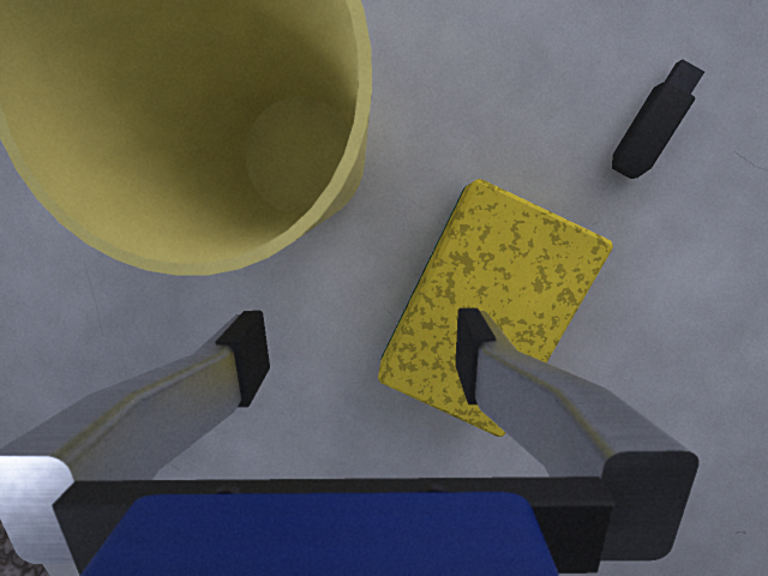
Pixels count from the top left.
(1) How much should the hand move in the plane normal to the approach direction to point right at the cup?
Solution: 2.7in left, 3.0in up
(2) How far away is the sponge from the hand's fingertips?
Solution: 2.8in
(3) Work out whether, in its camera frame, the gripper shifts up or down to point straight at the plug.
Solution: up
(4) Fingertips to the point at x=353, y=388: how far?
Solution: 3.4in
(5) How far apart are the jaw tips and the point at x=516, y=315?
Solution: 3.0in
